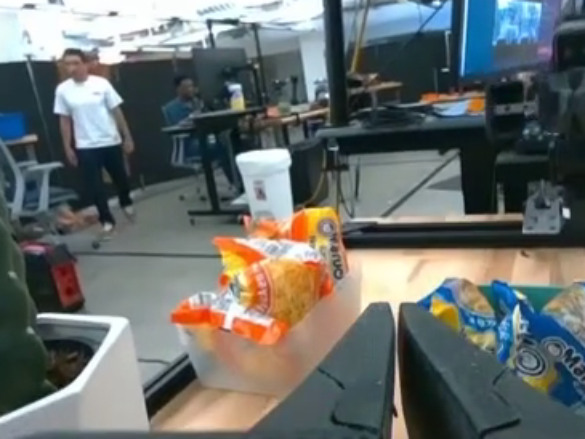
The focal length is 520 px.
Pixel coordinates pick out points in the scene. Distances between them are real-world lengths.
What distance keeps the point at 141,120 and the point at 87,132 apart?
3.376 ft

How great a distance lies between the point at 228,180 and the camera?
5.28 meters

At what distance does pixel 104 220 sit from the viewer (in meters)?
5.02

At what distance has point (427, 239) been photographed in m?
0.77

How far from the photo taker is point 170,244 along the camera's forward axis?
4.44m

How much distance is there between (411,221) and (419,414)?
31.24 inches

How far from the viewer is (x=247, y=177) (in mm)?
4531

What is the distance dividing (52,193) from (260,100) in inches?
78.56

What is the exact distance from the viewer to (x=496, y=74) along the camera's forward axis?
1.04 m

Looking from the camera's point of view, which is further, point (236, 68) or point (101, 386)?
point (236, 68)

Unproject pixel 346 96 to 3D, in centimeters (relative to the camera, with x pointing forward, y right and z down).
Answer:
(130.2, 13.9, -30.7)

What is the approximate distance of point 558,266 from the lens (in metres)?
0.61

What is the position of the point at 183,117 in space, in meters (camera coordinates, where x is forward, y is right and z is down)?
(5.285, -1.055, -1.000)

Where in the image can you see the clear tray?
(231, 361)

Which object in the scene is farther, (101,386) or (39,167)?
(39,167)

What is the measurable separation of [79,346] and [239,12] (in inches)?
208.58

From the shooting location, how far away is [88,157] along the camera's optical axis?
4.80 metres

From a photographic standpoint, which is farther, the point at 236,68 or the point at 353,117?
the point at 236,68
